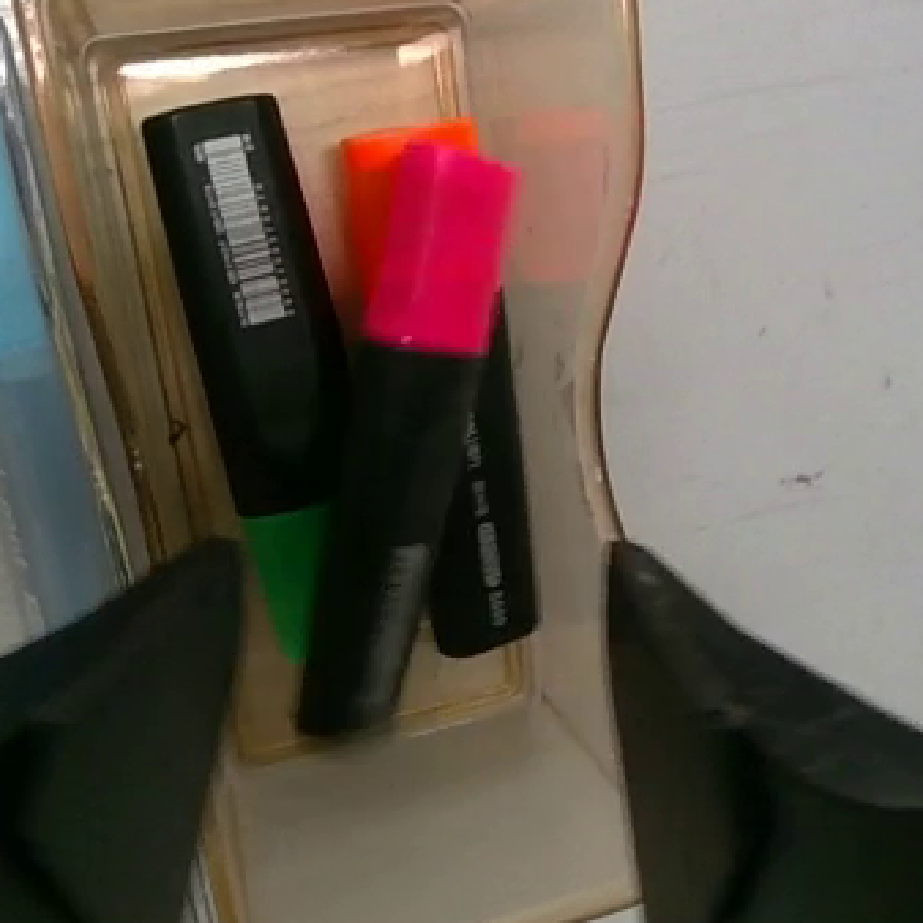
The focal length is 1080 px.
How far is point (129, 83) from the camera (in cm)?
18.8
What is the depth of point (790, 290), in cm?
23.9
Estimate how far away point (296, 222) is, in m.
0.189
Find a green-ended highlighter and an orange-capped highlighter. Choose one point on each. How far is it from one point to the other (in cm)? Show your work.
Green-ended highlighter: pixel (255, 299), depth ≈ 18.7 cm
Orange-capped highlighter: pixel (481, 585), depth ≈ 21.5 cm
Difference across the image ≈ 6.7 cm
Depth difference = 21.5 − 18.7 = 2.8 cm
Straight-line distance = √(difference across the image² + depth difference²) = √(6.7² + 2.8²) = 7.3 cm
